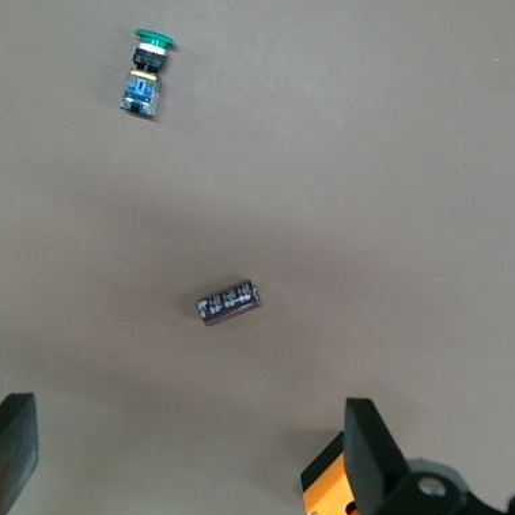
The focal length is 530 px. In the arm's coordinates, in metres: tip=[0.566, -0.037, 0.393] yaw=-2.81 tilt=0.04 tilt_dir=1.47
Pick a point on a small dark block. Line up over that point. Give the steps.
Small dark block: pixel (237, 299)
Where the gripper would land: (222, 220)
Error right in the image: about 0.015 m
Error up in the image: about -0.082 m
Image right, in the arm's axes = (cos(yaw), sin(yaw)) = (cos(-2.81), sin(-2.81)) = (-0.946, -0.326)
Image up, in the arm's axes = (-sin(yaw), cos(yaw)) = (0.326, -0.946)
Move = error right * image right + error up * image up = 0.015 * (-0.946, -0.326) + (-0.082) * (0.326, -0.946) = (-0.041, 0.073) m
New position = tip + move = (0.566, -0.037) + (-0.041, 0.073) = (0.525, 0.036) m
Distance to move = sqrt((-0.041)^2 + 0.073^2) = 0.084 m
Lined up before the move (within 0.02 m)? 0.084 >= 0.02, so no
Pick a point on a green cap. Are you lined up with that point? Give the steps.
Green cap: pixel (159, 40)
Where the gripper would land: (222, 220)
Error right in the image: about -0.055 m
Error up in the image: about 0.179 m
Image right, in the arm's axes = (cos(yaw), sin(yaw)) = (cos(-2.81), sin(-2.81)) = (-0.946, -0.326)
Image up, in the arm's axes = (-sin(yaw), cos(yaw)) = (0.326, -0.946)
Move = error right * image right + error up * image up = -0.055 * (-0.946, -0.326) + 0.179 * (0.326, -0.946) = (0.110, -0.151) m
New position = tip + move = (0.566, -0.037) + (0.110, -0.151) = (0.676, -0.188) m
Distance to move = sqrt(0.110^2 + (-0.151)^2) = 0.187 m
Lined up (within 0.02 m)? 0.187 >= 0.02, so no
